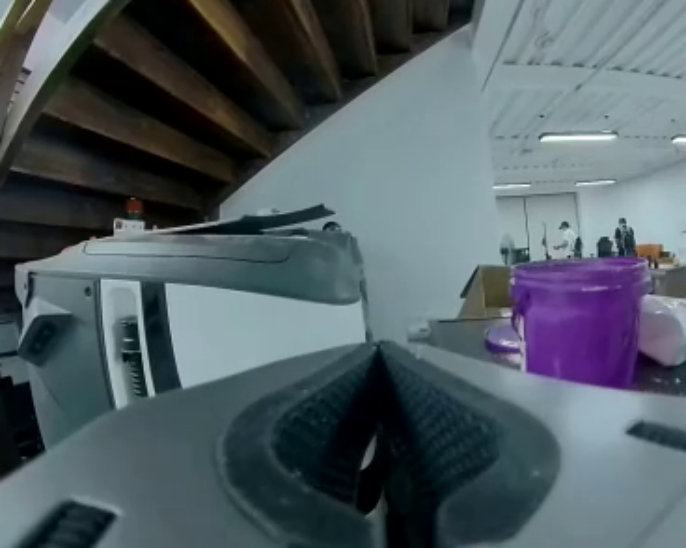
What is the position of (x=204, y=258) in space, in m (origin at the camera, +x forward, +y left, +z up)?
(0.382, 0.195, 0.017)

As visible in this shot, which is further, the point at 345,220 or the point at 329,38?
the point at 345,220

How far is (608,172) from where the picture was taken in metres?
3.18

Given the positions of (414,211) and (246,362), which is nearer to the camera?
(246,362)

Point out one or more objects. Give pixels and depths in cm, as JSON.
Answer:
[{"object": "tub", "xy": [580, 315], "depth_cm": 22.6}, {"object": "white machine", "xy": [189, 323], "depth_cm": 35.5}, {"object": "wooden staircase", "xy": [233, 13], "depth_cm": 71.4}]

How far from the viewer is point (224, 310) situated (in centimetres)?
36.1

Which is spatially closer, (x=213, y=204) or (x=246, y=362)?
(x=246, y=362)

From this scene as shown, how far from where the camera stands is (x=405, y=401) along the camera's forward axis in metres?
0.10

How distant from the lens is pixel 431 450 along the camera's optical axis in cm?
7.9

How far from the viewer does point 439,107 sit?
1.44m

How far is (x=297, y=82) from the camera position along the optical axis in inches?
49.84

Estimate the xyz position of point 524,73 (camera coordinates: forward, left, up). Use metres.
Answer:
(1.779, -1.628, 1.731)

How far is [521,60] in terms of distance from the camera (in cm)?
167.4

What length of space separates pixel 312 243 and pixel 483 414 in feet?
1.36

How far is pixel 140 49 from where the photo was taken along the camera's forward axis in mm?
625

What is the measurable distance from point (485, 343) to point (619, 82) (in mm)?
3236

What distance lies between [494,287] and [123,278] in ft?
3.86

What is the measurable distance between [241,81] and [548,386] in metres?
1.37
